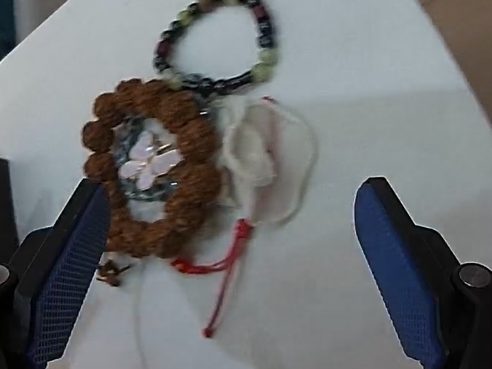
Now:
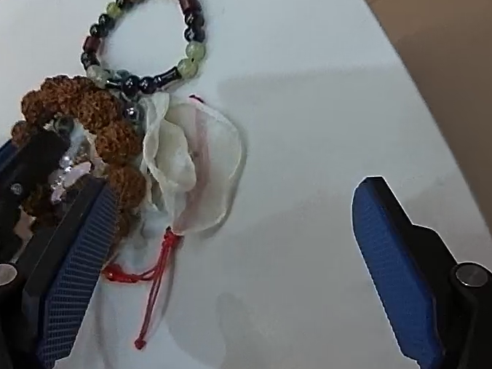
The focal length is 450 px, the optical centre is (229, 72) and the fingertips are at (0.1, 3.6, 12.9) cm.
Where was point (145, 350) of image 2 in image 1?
[213, 338]
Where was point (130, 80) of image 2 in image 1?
[205, 82]
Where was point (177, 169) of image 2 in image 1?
[254, 164]
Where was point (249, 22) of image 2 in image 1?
[319, 30]
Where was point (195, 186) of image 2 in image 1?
[272, 180]
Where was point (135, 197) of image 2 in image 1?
[213, 191]
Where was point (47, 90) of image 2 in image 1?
[123, 92]
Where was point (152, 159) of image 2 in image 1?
[233, 155]
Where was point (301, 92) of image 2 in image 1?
[368, 94]
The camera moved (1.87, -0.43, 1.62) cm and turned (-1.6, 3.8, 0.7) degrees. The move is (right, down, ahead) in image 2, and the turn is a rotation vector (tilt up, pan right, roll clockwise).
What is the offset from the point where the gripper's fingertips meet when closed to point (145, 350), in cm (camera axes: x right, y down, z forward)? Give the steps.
In image 1: (213, 338)
Lens distortion: too large to triangulate
Estimated depth: about 16.9 cm
Right of the camera: about -3.7 cm
Down from the camera: about 12.3 cm
From the fingertips = (right, down, depth) - fingertips = (-3.7, 12.3, 16.9) - (0.1, 3.6, 12.9) = (-3.8, 8.7, 4.0) cm
If I closed now, would that point be between the fingertips? no
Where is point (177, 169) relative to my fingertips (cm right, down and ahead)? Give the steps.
In image 1: (254, 164)
Lens distortion: small
With the camera's turn undone = (254, 164) rotated by (1.6, -3.8, -0.7) degrees = (225, 151)
Disparity in x = 225 - 177 = 48 px
Pixels from centre = 225 - 229 = -4 px
Depth = (focal length * move right - pixels from centre * move ahead) / disparity = (450 * 1.87 - (-4) * 1.62) / 48 = (841.5 - (-6.48)) / 48 = 847.98 / 48 = 17.7 cm
Right of the camera = (x - centre x) * depth / focal length = (177 - 229) * 17.7 / 450 = -2.0 cm
Down from the camera = (y - centre y) * depth / focal length = (169 - 72) * 17.7 / 450 = 3.8 cm
From the fingertips = (right, down, depth) - fingertips = (-2.0, 3.8, 17.7) - (0.1, 3.6, 12.9) = (-2.1, 0.2, 4.8) cm
If I closed now, would that point be between the fingertips? no
